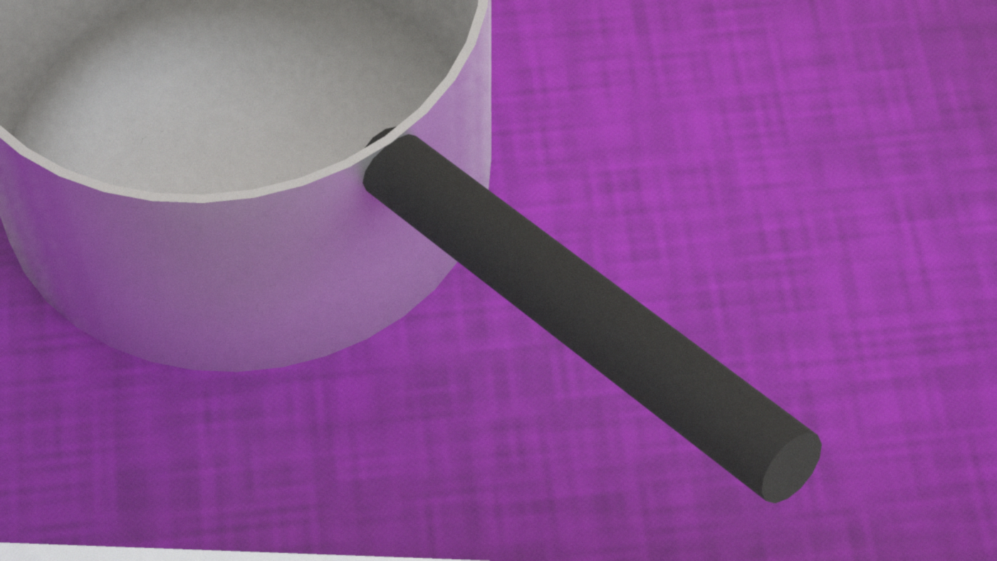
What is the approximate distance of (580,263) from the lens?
76.3 centimetres

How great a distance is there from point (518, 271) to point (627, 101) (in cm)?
18.0

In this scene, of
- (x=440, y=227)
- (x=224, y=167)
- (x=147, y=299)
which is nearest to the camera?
(x=440, y=227)

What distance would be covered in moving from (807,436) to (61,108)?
0.331 metres

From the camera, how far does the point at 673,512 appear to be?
2.757 feet

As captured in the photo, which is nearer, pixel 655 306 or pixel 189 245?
pixel 189 245

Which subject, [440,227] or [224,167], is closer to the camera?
[440,227]

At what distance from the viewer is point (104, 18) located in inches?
37.43

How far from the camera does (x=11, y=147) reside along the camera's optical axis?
808 mm

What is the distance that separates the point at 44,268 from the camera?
0.867 m

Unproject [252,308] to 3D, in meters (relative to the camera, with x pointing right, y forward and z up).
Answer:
(-0.076, 0.844, -0.009)

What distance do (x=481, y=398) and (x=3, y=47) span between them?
19.8 centimetres

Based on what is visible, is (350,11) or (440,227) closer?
(440,227)

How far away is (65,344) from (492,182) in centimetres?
15.0

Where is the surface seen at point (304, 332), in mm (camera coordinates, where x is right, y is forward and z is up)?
(-61, 861, -16)

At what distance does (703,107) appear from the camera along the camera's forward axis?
929mm

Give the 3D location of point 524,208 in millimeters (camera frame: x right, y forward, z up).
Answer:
(9, 907, 24)

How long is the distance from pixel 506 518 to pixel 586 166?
137mm

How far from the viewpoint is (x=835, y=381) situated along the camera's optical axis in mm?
866

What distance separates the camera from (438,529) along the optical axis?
0.839 meters

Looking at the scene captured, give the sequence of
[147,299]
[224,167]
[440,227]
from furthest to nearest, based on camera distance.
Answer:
1. [224,167]
2. [147,299]
3. [440,227]

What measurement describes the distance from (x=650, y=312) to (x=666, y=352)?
0.020 metres

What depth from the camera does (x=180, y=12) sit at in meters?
0.954
